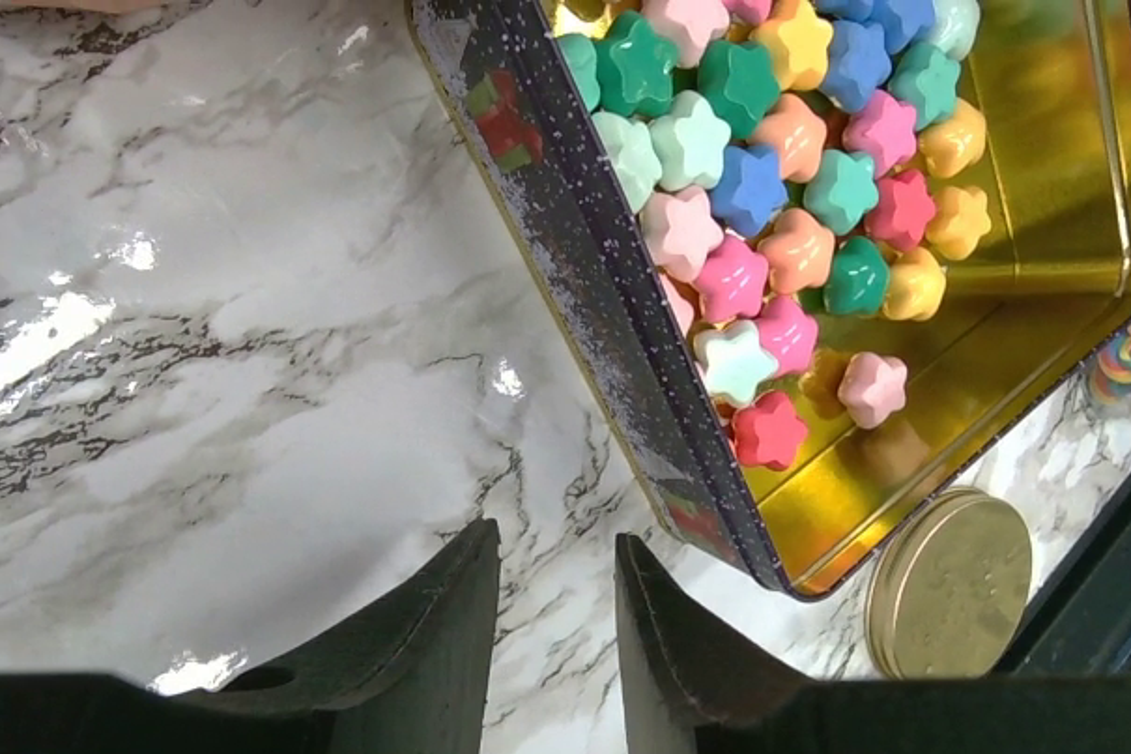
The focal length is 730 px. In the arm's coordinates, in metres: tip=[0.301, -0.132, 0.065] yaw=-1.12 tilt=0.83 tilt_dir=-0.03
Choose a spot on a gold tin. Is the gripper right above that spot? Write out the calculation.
Gold tin: at (950, 584)
Going straight down, the gripper lands at: (474, 501)
Offset right in the image ≈ 0.186 m
Offset up in the image ≈ -0.051 m
Image right, in the arm's axes = (cos(yaw), sin(yaw)) = (cos(-1.12), sin(-1.12)) = (0.436, -0.900)
Image up, in the arm's axes = (-sin(yaw), cos(yaw)) = (0.900, 0.436)
Move = offset right * image right + offset up * image up = 0.186 * (0.436, -0.900) + (-0.051) * (0.900, 0.436) = (0.035, -0.190) m
Goal = tip + move = (0.301, -0.132) + (0.035, -0.190) = (0.336, -0.322) m
Length of the move = sqrt(0.035^2 + (-0.190)^2) = 0.193 m
Lined up (within 0.02 m)? 0.193 >= 0.02, so no
